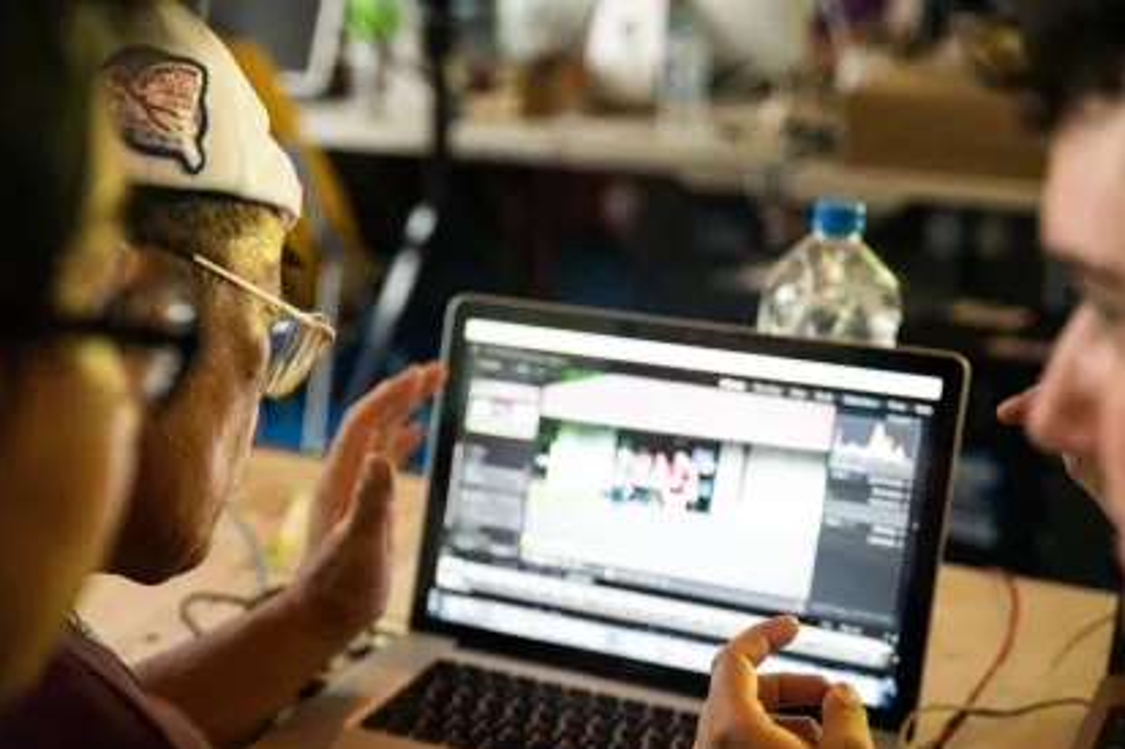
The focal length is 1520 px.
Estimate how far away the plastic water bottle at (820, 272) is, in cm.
191.9
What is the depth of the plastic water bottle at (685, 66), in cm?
419.9
